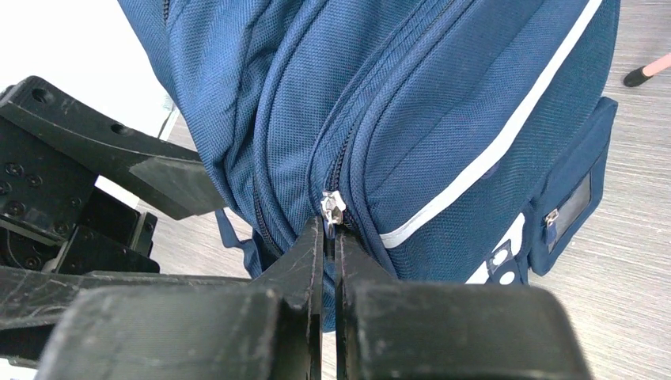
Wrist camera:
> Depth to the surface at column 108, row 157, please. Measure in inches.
approximately 7 inches
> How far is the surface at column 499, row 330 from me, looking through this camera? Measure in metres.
approximately 0.03 metres
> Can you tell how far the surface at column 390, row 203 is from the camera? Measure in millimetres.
approximately 126 millimetres
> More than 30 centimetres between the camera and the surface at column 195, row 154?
no
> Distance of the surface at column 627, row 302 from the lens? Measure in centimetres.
approximately 38 centimetres
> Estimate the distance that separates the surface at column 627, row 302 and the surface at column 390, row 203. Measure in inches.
approximately 16 inches
